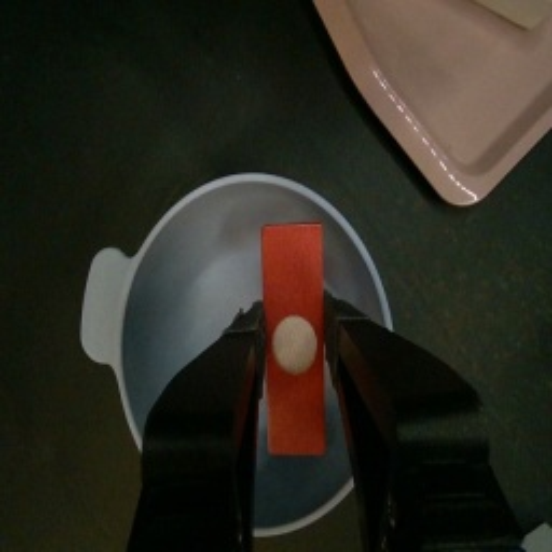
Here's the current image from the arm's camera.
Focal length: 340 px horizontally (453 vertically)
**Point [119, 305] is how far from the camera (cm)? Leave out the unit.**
14.5

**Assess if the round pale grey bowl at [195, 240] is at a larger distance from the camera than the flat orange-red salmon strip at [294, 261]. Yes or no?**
yes

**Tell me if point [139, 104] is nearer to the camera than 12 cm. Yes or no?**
no

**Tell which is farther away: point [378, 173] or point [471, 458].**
point [378, 173]

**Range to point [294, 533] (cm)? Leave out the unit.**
19.7

